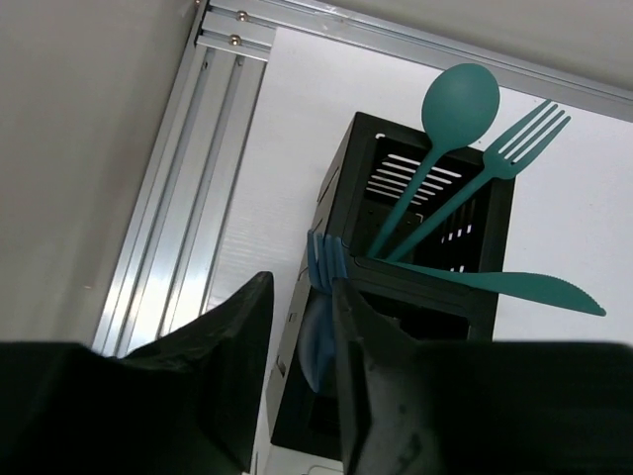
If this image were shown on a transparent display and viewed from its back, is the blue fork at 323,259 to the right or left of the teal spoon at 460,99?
Right.
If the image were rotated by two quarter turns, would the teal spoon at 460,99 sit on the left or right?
Left.
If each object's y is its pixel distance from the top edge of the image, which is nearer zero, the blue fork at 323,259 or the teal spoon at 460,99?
The teal spoon.
